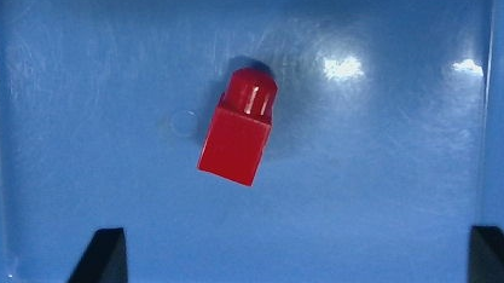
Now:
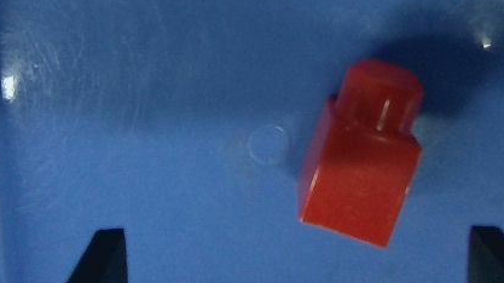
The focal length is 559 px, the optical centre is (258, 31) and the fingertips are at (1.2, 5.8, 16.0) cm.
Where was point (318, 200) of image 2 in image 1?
[208, 155]
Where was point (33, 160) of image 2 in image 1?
[25, 132]
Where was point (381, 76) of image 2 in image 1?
[252, 78]
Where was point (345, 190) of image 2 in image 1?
[225, 149]
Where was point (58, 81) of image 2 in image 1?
[44, 79]
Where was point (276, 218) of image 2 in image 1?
[188, 172]
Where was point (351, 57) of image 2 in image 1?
[236, 66]
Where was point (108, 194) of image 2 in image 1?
[76, 156]
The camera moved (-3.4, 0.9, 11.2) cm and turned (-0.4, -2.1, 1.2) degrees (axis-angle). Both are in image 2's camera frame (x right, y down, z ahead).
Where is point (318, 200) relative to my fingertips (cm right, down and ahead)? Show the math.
In image 1: (208, 155)
Lens distortion: small
Corrected for the turn = (208, 155) rotated by (0.4, 2.1, -1.2) degrees = (231, 151)
Shift in x = 231 - 318 = -87 px
Pixels from centre = 231 - 258 = -27 px
Depth = (focal length · move right - pixels from centre · move ahead) / shift = (559 · (-3.4) - (-27) · 11.2) / (-87) = (-1900.6 - (-302.4)) / (-87) = -1598.2 / (-87) = 18.4 cm
Right of the camera = (x - centre x) · depth / focal length = (318 - 258) · 18.4 / 559 = 2.0 cm
Down from the camera = (y - centre y) · depth / focal length = (200 - 31) · 18.4 / 559 = 5.6 cm
Offset = (right, down, depth) - fingertips = (2.0, 5.6, 18.4) - (1.2, 5.8, 16.0) = (0.8, -0.2, 2.4) cm
Is that point where the fingertips would close? no
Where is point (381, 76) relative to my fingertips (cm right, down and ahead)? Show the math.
In image 1: (252, 78)
Lens distortion: small
Corrected for the turn = (252, 78) rotated by (0.4, 2.1, -1.2) degrees = (273, 74)
Shift in x = 273 - 381 = -108 px
Pixels from centre = 273 - 258 = 15 px
Depth = (focal length · move right - pixels from centre · move ahead) / shift = (559 · (-3.4) - 15 · 11.2) / (-108) = (-1900.6 - 168) / (-108) = -2068.6 / (-108) = 19.2 cm
Right of the camera = (x - centre x) · depth / focal length = (381 - 258) · 19.2 / 559 = 4.2 cm
Down from the camera = (y - centre y) · depth / focal length = (76 - 31) · 19.2 / 559 = 1.5 cm
Offset = (right, down, depth) - fingertips = (4.2, 1.5, 19.2) - (1.2, 5.8, 16.0) = (3.0, -4.3, 3.2) cm
Is that point where the fingertips would close? no
